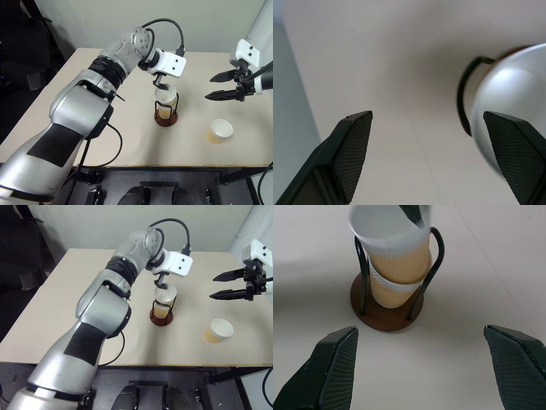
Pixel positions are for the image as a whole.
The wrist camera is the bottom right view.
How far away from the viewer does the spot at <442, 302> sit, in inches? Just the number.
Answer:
13.7
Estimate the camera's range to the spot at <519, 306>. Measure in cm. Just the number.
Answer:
37.5
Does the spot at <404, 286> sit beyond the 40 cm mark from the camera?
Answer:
No
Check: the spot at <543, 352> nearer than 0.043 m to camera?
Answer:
No
